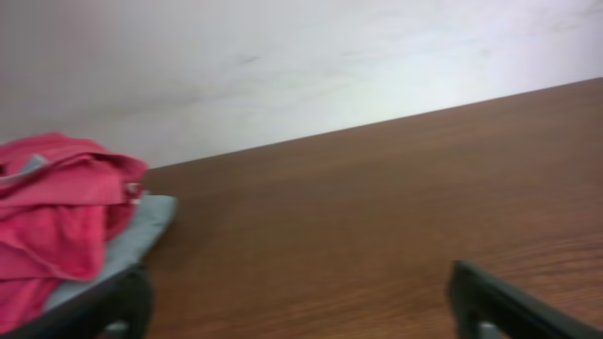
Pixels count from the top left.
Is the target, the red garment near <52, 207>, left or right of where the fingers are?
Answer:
left
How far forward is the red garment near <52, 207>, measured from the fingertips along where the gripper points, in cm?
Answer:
around 16.9 centimetres
